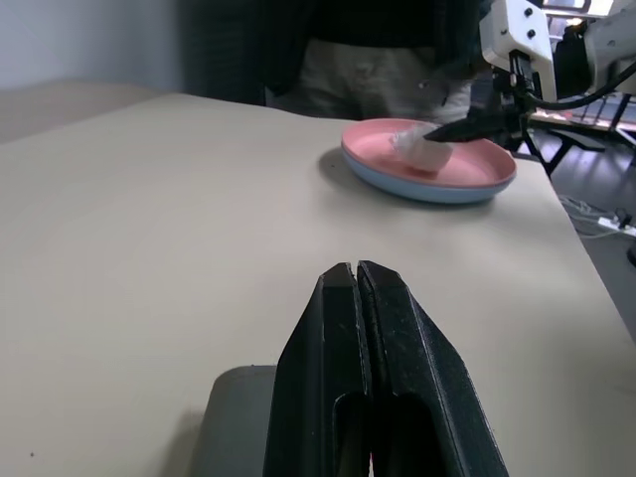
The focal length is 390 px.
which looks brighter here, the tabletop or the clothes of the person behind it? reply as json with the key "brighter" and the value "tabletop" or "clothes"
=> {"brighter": "tabletop"}
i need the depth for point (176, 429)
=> Close to 16.3 centimeters.
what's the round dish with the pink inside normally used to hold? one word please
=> food
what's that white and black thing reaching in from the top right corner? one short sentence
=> it's a robot arm with a black gripper.
